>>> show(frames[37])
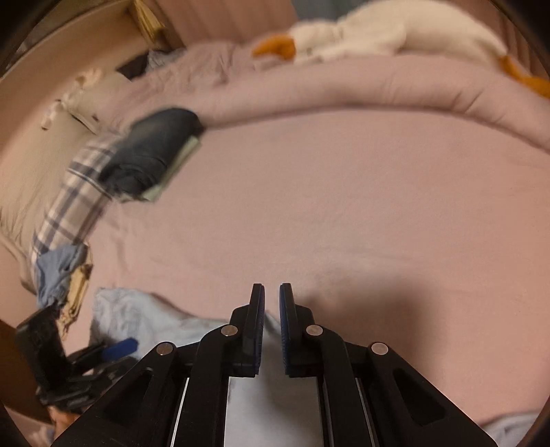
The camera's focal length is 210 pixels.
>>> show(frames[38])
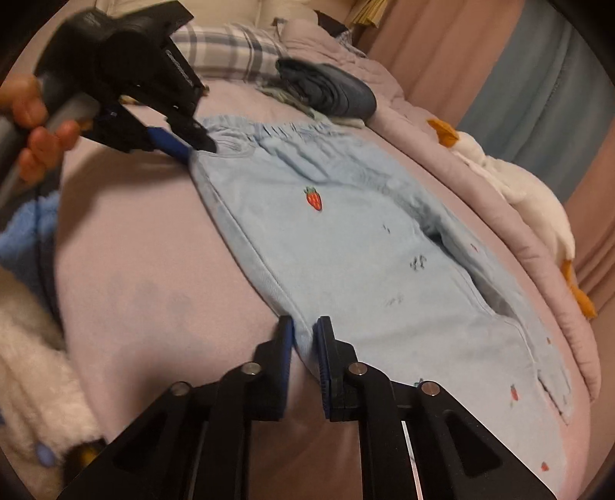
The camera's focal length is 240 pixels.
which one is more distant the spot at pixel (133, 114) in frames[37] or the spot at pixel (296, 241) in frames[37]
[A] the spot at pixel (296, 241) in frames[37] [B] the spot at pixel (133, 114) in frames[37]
[B]
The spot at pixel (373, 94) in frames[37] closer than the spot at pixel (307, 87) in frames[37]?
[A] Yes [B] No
[A]
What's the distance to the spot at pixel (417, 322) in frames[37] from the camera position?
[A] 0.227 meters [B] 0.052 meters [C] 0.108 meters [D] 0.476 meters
[C]
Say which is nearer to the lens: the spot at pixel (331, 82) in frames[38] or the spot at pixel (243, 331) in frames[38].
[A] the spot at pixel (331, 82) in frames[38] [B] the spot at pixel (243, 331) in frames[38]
[B]
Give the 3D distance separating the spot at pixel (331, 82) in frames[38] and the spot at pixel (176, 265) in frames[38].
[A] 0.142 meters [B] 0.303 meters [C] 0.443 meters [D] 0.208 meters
[C]
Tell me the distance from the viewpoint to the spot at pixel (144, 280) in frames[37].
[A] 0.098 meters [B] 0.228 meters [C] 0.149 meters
[B]
